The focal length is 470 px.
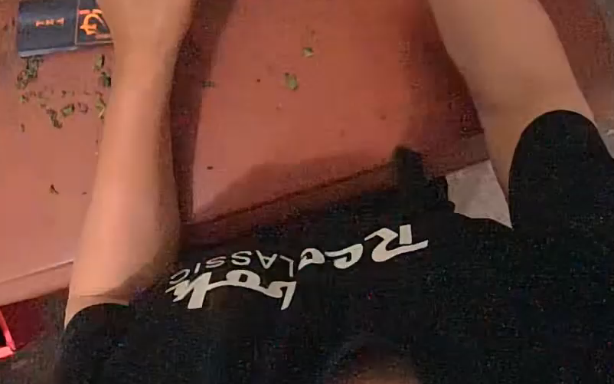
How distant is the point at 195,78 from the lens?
0.39 m

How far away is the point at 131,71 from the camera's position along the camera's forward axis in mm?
304

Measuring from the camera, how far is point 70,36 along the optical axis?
381 millimetres

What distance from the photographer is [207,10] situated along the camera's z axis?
391 millimetres

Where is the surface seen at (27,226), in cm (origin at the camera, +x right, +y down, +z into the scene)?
(-26.6, 3.2, 39.4)

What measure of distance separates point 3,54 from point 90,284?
0.821 ft

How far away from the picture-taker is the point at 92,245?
0.34 meters

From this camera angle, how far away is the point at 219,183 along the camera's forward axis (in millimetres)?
396

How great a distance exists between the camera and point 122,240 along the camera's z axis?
1.105 ft

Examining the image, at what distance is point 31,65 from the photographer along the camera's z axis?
1.247 feet

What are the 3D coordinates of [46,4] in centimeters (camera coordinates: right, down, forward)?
(-24.3, -18.7, 38.0)

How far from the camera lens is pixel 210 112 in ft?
1.29

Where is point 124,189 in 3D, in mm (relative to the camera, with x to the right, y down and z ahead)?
(-135, -2, 331)
